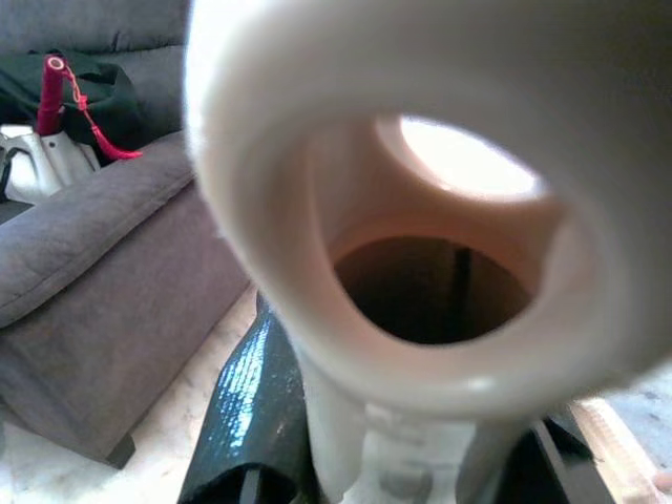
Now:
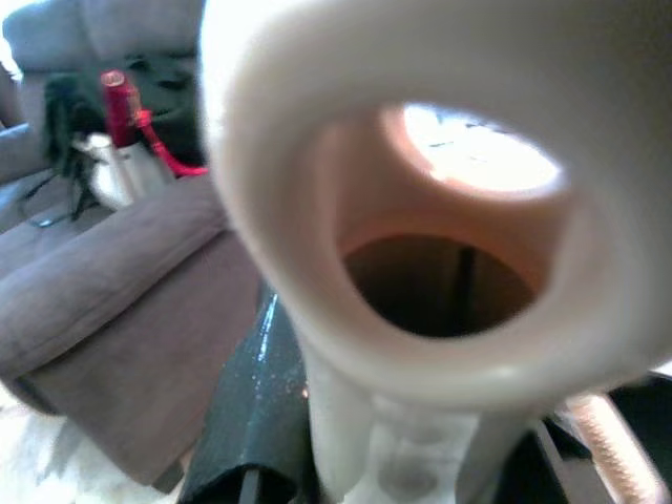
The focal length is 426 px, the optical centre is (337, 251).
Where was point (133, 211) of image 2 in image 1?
[77, 189]
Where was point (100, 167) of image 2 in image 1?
[16, 158]
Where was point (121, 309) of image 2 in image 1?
[82, 270]
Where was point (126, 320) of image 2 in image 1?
[86, 282]
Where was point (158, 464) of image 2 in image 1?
[116, 432]
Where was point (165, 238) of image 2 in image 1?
[115, 209]
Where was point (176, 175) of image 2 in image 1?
[105, 162]
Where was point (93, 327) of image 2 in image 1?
[59, 286]
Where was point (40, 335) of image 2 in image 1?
[9, 294]
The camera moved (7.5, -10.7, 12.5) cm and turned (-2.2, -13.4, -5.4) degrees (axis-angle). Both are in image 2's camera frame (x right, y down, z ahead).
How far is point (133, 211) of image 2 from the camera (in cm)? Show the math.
Match in image 1: (77, 189)
Lens distortion: small
With the camera's turn undone = (77, 189) rotated by (2.2, 13.4, 5.4) degrees = (204, 162)
Disparity in x = 204 - 133 = 71 px
Pixels from centre = 204 - 337 = -133 px
Depth = (focal length * move right - pixels from centre * move ahead) / disparity = (426 * 7.5 - (-133) * 12.5) / 71 = (3195 - (-1662.5)) / 71 = 4857.5 / 71 = 68.4 cm
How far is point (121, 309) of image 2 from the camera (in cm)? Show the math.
Match in image 1: (82, 270)
Lens distortion: small
With the camera's turn undone = (82, 270) rotated by (2.2, 13.4, 5.4) degrees = (203, 235)
Disparity in x = 203 - 121 = 82 px
Pixels from centre = 203 - 337 = -134 px
Depth = (focal length * move right - pixels from centre * move ahead) / disparity = (426 * 7.5 - (-134) * 12.5) / 82 = (3195 - (-1675)) / 82 = 4870 / 82 = 59.4 cm
